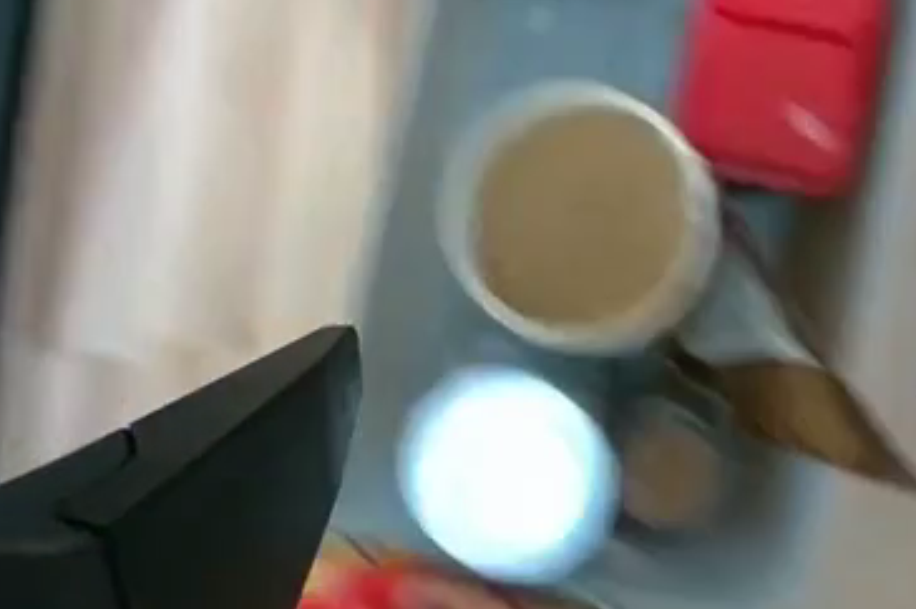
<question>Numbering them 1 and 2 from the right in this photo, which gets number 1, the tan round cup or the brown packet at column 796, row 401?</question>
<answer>the brown packet</answer>
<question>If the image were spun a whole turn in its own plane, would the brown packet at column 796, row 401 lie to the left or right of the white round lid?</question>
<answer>right</answer>
